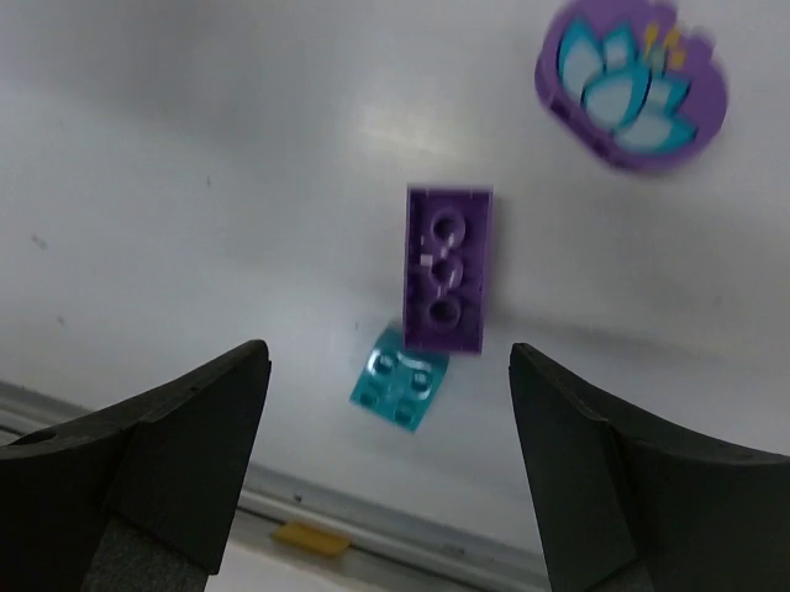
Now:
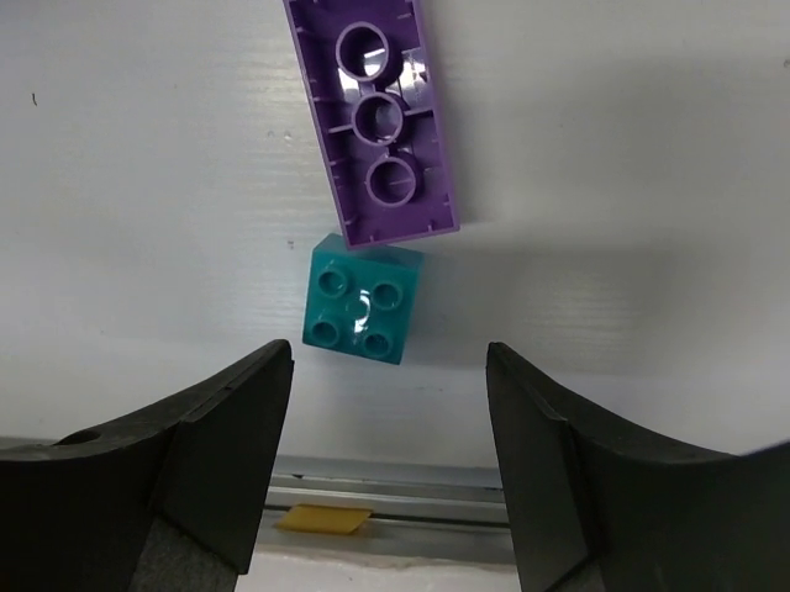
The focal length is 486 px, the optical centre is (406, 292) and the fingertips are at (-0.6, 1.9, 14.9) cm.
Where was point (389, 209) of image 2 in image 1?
[437, 328]
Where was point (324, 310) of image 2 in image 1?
[371, 382]
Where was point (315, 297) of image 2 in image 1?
[367, 372]
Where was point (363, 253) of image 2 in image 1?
[410, 351]
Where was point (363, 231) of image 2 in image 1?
[415, 337]
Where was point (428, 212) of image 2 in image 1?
[463, 338]
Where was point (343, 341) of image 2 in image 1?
[380, 407]
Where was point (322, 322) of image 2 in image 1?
[368, 391]
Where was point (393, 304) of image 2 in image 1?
[422, 391]
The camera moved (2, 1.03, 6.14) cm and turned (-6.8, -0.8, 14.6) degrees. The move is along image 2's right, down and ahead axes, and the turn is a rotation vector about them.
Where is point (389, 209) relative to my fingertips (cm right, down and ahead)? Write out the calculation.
Match in image 1: (437, 328)
Lens distortion: small
Without the rotation = (437, 328) rotated by (6.8, 0.8, -14.6) degrees = (444, 261)
Shift in x = 444 - 389 = 55 px
Pixels from centre = 444 - 406 = 38 px
Depth = (focal length · move right - pixels from centre · move ahead) / shift = (486 · 2 - 38 · 6.14) / 55 = (972 - 233.32) / 55 = 738.68 / 55 = 13.4 cm
Right of the camera = (x - centre x) · depth / focal length = (389 - 406) · 13.4 / 486 = -0.5 cm
Down from the camera = (y - centre y) · depth / focal length = (209 - 292) · 13.4 / 486 = -2.3 cm
From the fingertips = (right, down, depth) - fingertips = (-0.5, -2.3, 13.4) - (-0.6, 1.9, 14.9) = (0.1, -4.2, -1.5) cm
If I closed now, would that point be between the fingertips? no
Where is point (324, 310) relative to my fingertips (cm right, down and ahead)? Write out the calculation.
Match in image 1: (371, 382)
Lens distortion: small
Without the rotation = (371, 382) rotated by (6.8, 0.8, -14.6) degrees = (394, 329)
Shift in x = 394 - 324 = 70 px
Pixels from centre = 394 - 406 = -12 px
Depth = (focal length · move right - pixels from centre · move ahead) / shift = (486 · 2 - (-12) · 6.14) / 70 = (972 - (-73.68)) / 70 = 1045.68 / 70 = 14.9 cm
Right of the camera = (x - centre x) · depth / focal length = (324 - 406) · 14.9 / 486 = -2.5 cm
Down from the camera = (y - centre y) · depth / focal length = (310 - 292) · 14.9 / 486 = 0.6 cm
From the fingertips = (right, down, depth) - fingertips = (-2.5, 0.6, 14.9) - (-0.6, 1.9, 14.9) = (-1.9, -1.3, 0.0) cm
If I closed now, would that point be between the fingertips? maybe
